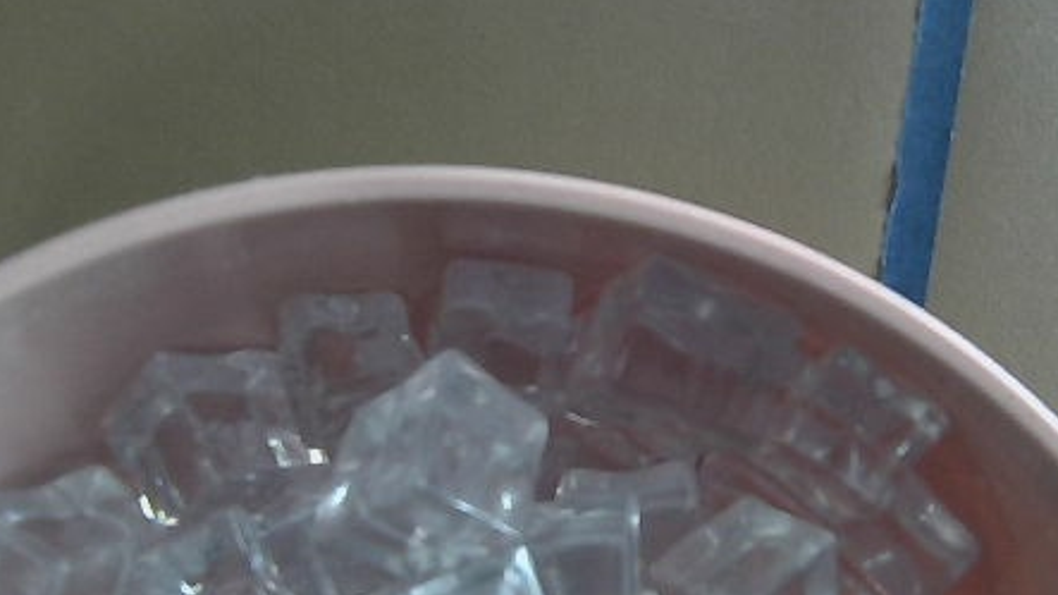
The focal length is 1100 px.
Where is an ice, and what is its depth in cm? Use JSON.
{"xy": [347, 345], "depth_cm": 17.1}
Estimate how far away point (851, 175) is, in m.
0.22
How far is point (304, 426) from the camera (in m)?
0.17
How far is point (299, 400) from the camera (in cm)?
17.2
